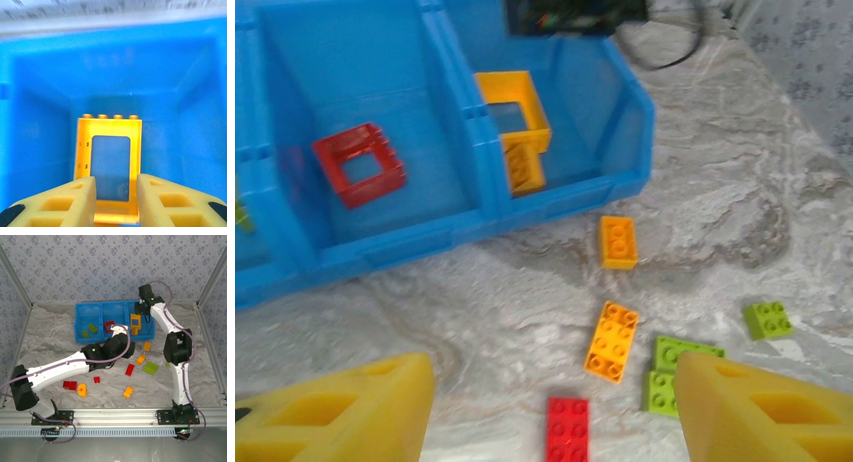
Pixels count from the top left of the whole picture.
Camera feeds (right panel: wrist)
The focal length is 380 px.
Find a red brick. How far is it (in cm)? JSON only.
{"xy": [567, 428], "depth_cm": 28.5}
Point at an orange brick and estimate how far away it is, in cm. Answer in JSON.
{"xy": [524, 166], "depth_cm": 38.5}
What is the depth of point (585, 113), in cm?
42.5
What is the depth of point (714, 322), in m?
0.363
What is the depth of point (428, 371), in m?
0.092
